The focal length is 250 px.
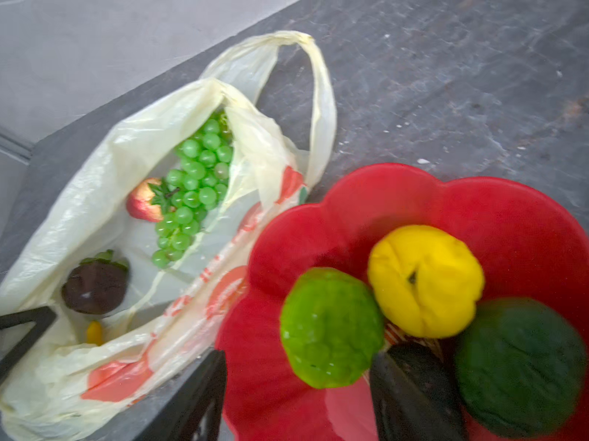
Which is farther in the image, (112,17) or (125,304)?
(112,17)

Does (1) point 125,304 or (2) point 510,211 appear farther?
(1) point 125,304

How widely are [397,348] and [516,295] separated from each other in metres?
0.088

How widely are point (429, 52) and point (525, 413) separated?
1.017 ft

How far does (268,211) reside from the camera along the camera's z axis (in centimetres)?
20.3

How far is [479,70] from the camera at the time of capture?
24.6 cm

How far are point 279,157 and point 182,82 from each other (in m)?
0.336

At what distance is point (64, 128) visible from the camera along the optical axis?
1.791 feet

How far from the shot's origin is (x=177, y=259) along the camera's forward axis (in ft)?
0.975

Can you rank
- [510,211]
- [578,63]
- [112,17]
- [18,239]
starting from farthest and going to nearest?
1. [18,239]
2. [112,17]
3. [578,63]
4. [510,211]

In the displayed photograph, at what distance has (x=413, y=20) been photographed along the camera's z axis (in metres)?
0.300

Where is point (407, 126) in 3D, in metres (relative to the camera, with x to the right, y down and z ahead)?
(0.116, -0.090, 0.253)

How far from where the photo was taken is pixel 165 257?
295mm

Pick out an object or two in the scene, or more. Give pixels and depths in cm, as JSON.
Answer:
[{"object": "red flower-shaped plate", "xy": [533, 229], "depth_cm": 15.2}, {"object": "dark round fruit", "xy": [94, 288], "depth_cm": 27.8}]

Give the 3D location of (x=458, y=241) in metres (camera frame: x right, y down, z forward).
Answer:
(0.095, 0.012, 0.143)

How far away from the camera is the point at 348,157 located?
26.5 centimetres

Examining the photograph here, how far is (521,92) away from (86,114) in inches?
28.45

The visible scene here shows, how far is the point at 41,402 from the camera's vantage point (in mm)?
224
